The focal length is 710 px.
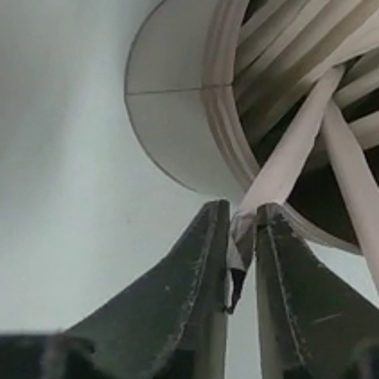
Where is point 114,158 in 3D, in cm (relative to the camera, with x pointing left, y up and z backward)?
(3.3, 1.4, -31.9)

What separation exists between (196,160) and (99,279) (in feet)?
0.34

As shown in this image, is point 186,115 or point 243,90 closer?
point 186,115

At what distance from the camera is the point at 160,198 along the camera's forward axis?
1.072 ft

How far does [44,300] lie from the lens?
31.8 cm

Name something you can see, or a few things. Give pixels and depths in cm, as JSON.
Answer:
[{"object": "grey cylinder", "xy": [194, 87], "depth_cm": 19.5}]

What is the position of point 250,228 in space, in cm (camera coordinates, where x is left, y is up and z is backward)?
(-1.2, -0.8, -14.0)

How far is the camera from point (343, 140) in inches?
7.90

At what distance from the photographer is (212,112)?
0.599ft

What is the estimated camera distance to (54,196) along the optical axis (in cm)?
31.4

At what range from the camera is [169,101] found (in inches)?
9.39

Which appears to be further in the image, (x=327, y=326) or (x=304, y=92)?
(x=304, y=92)

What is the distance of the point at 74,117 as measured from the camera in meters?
0.31

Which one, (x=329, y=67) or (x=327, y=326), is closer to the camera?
(x=327, y=326)

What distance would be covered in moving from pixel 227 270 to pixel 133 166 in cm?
19.8

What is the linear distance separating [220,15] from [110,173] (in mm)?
153

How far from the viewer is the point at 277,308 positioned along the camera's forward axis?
91 millimetres

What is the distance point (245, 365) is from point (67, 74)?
0.16 m
